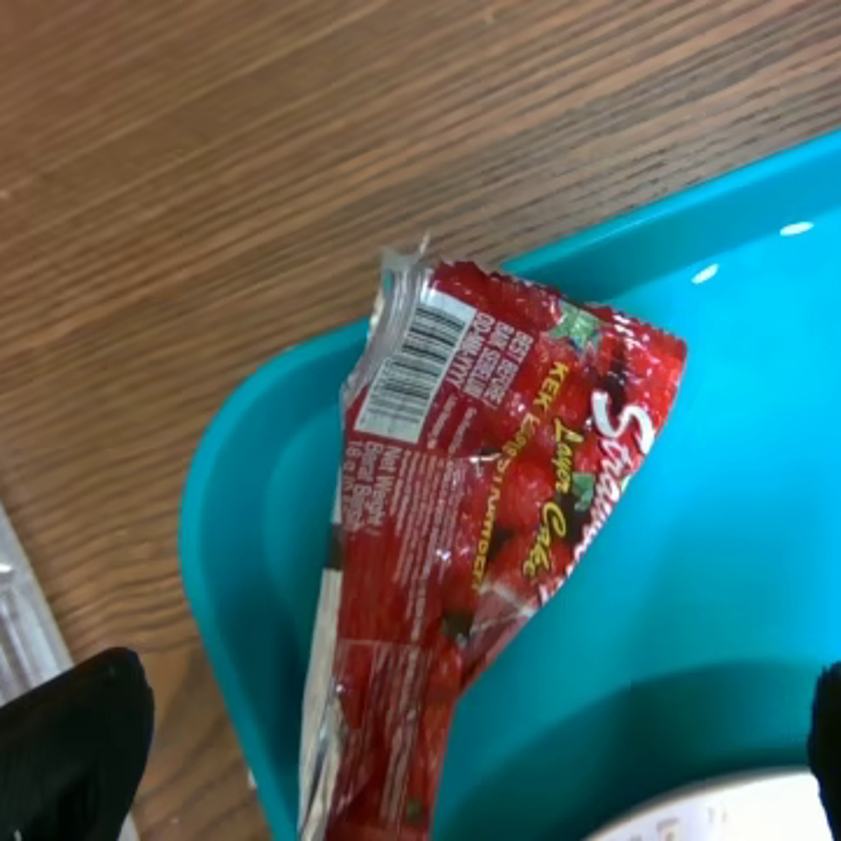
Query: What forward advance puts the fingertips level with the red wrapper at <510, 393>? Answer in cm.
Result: 7.9 centimetres
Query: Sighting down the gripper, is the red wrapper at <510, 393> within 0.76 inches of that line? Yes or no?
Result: Yes
